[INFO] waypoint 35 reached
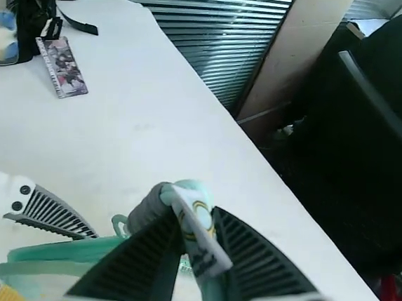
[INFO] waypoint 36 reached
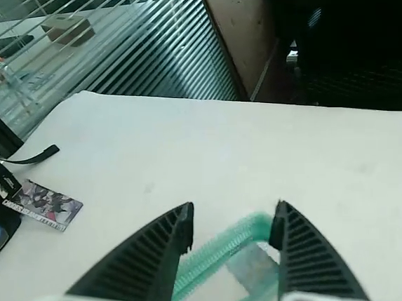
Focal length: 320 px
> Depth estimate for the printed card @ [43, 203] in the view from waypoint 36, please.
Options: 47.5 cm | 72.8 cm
47.5 cm
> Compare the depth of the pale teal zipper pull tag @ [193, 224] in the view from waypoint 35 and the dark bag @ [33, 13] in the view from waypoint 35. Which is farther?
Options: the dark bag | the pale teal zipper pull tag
the dark bag
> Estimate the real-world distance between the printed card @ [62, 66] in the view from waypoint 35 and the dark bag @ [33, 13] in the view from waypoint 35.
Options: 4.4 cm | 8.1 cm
8.1 cm
